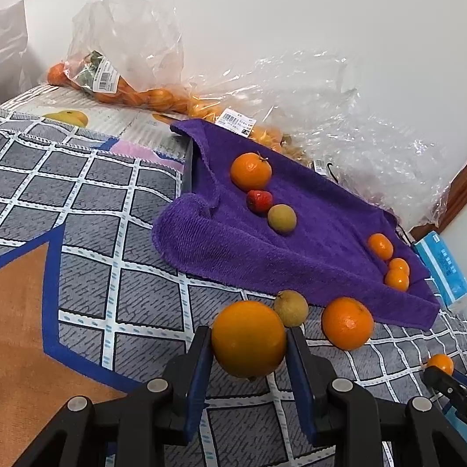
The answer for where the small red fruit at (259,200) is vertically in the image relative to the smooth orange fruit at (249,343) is up.
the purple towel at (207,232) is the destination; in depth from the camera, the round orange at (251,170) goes closer
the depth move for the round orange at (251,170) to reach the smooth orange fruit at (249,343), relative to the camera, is closer
